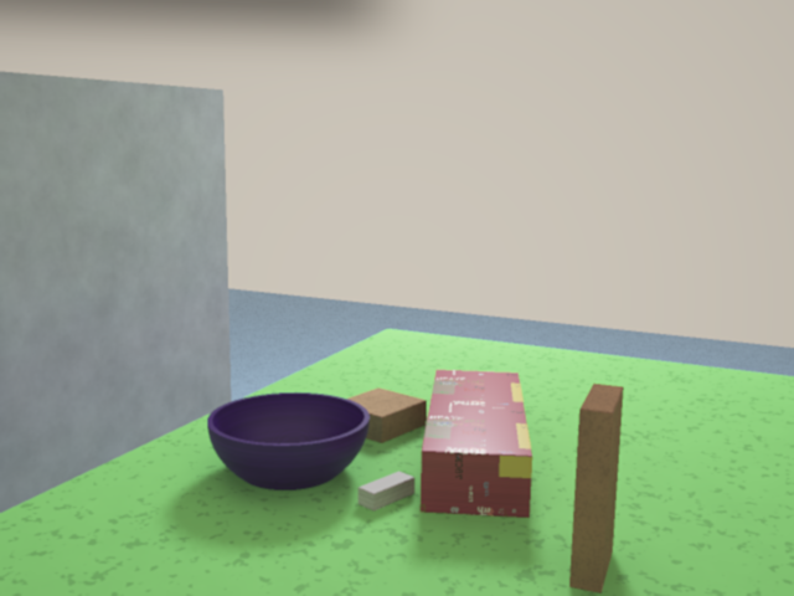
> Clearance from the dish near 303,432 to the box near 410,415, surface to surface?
approx. 0.038 metres
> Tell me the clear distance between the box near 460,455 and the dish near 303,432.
approx. 0.053 metres
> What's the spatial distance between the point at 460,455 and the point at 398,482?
approx. 0.069 metres
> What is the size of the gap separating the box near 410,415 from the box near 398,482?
approx. 0.109 metres
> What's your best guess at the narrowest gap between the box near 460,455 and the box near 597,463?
approx. 0.059 metres
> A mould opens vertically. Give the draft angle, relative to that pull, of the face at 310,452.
approx. 7 deg
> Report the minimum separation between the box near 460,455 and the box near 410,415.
approx. 0.008 metres
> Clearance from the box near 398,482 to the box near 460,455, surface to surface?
approx. 0.007 metres
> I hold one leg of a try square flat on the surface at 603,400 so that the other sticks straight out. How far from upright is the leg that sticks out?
approx. 0 deg
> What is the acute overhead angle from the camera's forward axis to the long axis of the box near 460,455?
approx. 5 deg
